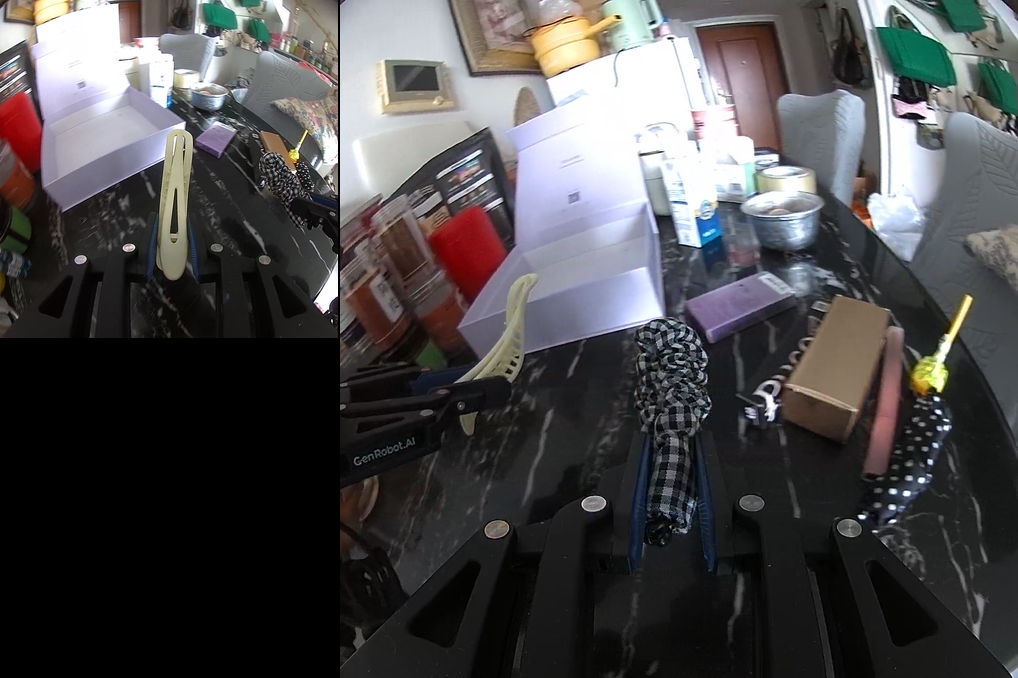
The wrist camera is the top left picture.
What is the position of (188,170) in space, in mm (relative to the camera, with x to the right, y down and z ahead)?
(15, 1, 123)

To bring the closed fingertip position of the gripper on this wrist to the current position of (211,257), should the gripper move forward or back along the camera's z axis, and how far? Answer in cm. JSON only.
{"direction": "back", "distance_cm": 5.7}

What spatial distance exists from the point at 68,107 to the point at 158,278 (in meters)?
0.369

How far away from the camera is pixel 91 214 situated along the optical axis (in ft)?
0.633

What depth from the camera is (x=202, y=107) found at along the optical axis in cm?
36.6

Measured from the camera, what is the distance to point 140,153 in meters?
0.222

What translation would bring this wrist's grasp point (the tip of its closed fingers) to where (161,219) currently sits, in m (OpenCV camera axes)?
(-0.006, -0.004, -0.018)

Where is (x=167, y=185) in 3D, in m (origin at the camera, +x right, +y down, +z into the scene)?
(-0.001, 0.013, 0.121)

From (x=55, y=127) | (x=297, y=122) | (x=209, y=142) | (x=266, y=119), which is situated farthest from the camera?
(x=266, y=119)

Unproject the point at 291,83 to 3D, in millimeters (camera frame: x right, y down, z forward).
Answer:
(442, -322, 391)

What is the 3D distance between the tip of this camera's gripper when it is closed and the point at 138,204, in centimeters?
8.9

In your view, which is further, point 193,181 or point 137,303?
point 193,181

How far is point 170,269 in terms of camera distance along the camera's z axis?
9.8 cm

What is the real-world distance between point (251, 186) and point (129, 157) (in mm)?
190

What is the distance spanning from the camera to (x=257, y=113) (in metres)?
0.524

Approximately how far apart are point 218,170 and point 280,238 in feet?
0.484

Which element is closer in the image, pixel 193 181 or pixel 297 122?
pixel 193 181

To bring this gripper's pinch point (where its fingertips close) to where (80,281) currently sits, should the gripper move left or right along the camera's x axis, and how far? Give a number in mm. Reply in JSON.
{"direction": "left", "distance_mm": 41}

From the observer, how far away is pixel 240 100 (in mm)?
1557

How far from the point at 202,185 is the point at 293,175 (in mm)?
130

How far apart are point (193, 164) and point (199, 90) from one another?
24.9 centimetres

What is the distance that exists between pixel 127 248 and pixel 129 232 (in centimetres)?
11.2

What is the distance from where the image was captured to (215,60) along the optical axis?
1760 millimetres

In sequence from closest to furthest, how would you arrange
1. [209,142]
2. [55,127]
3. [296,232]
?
[296,232], [209,142], [55,127]

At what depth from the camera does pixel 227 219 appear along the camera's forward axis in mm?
193

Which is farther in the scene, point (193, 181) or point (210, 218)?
point (193, 181)

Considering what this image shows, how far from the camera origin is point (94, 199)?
0.209 meters
